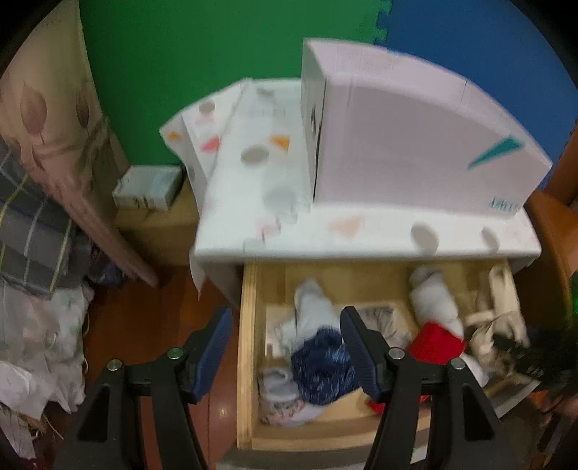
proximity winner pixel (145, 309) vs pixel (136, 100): pixel (136, 100)
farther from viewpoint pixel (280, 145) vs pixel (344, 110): pixel (280, 145)
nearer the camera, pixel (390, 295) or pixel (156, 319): pixel (390, 295)
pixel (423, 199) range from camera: 17.9 centimeters
